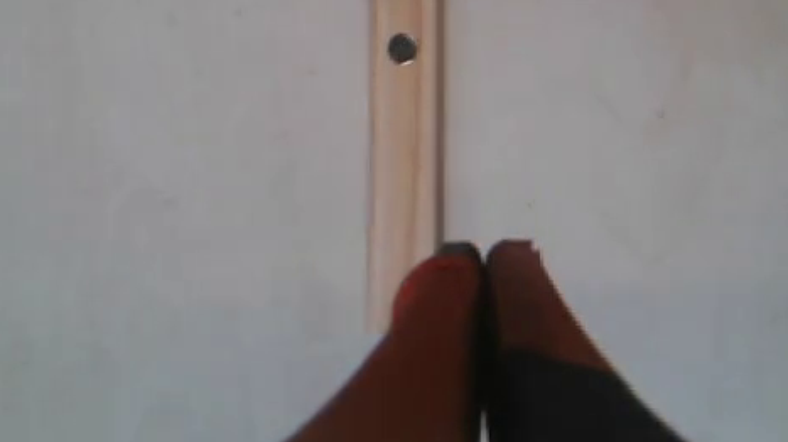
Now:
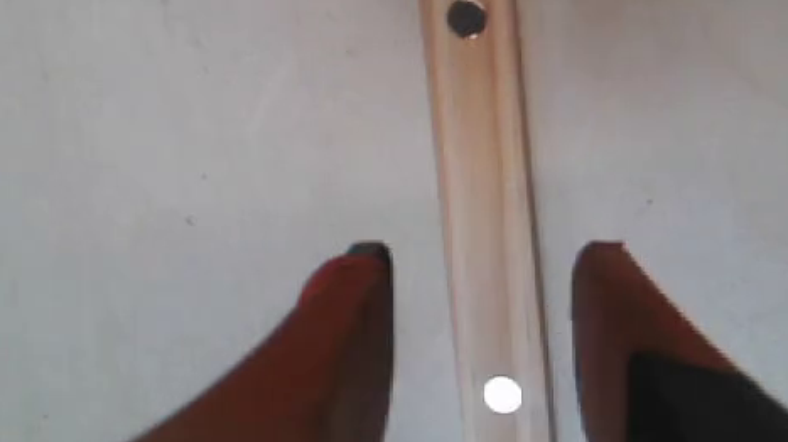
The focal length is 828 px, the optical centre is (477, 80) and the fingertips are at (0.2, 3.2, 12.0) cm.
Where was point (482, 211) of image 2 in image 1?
[400, 202]
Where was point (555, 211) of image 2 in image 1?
[458, 209]
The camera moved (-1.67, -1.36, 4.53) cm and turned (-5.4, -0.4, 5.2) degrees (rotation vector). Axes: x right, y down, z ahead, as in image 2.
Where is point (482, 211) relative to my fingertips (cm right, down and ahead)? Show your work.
Match in image 1: (400, 202)
Lens distortion: small
Without the rotation = (400, 202) rotated by (5.4, 0.4, -5.2) degrees = (414, 129)
Shift in y = 129 − 211 = -82 px
Pixels from centre = 129 − 80 = 49 px
Depth = (focal length × move down − pixels from centre × move ahead) / shift = (828 × (-1.36) − 49 × 4.53) / (-82) = (-1126.08 − 221.97) / (-82) = -1348.05 / (-82) = 16.4 cm
Right of the camera = (x − centre x) × depth / focal length = (482 − 477) × 16.4 / 828 = 0.1 cm
Down from the camera = (y − centre y) × depth / focal length = (211 − 80) × 16.4 / 828 = 2.6 cm
From the fingertips = (right, down, depth) − fingertips = (0.1, 2.6, 16.4) − (0.2, 3.2, 12.0) = (-0.1, -0.6, 4.4) cm
If I closed now, would that point be between the fingertips? no
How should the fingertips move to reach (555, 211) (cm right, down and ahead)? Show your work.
Match in image 1: (458, 209)
Lens distortion: small
Without the rotation = (458, 209) rotated by (5.4, 0.4, -5.2) degrees = (472, 131)
Shift in x = 472 − 555 = -83 px
Pixels from centre = 472 − 477 = -5 px
Depth = (focal length × move right − pixels from centre × move ahead) / shift = (828 × (-1.67) − (-5) × 4.53) / (-83) = (-1382.76 − (-22.65)) / (-83) = -1360.11 / (-83) = 16.4 cm
Right of the camera = (x − centre x) × depth / focal length = (555 − 477) × 16.4 / 828 = 1.5 cm
Down from the camera = (y − centre y) × depth / focal length = (211 − 80) × 16.4 / 828 = 2.6 cm
From the fingertips = (right, down, depth) − fingertips = (1.5, 2.6, 16.4) − (0.2, 3.2, 12.0) = (1.3, -0.6, 4.4) cm
If I closed now, would that point be between the fingertips? no
